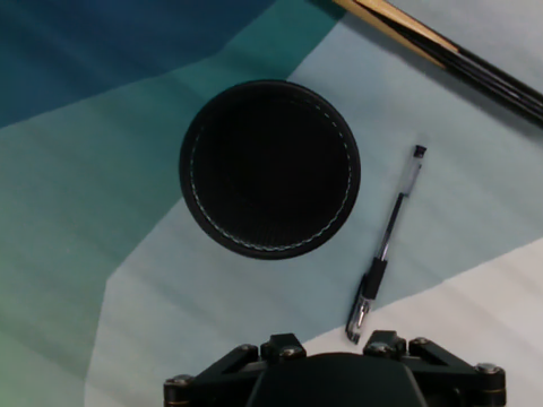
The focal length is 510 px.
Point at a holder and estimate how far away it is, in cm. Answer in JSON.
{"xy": [268, 167], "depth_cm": 34.8}
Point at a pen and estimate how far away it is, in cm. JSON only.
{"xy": [385, 244], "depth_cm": 36.6}
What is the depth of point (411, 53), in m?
0.344
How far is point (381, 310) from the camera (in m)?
0.377
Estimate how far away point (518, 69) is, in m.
0.352
